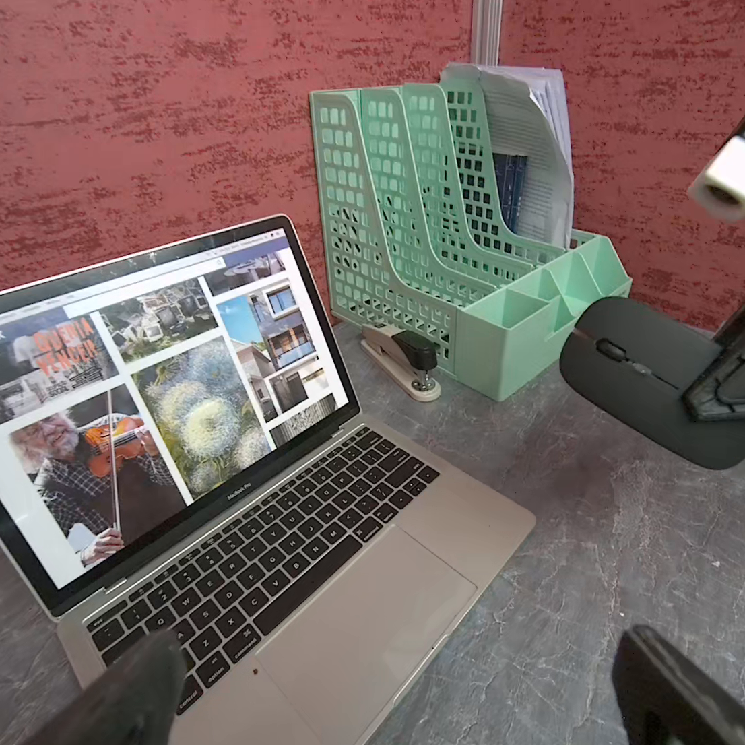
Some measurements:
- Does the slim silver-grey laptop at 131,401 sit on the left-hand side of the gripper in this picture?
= yes
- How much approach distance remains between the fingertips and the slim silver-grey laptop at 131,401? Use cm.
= 25.2
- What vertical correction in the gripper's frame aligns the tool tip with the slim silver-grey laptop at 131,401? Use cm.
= down: 7.8
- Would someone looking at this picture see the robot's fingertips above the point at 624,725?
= yes
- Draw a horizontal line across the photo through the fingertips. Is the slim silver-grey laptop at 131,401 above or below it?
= above
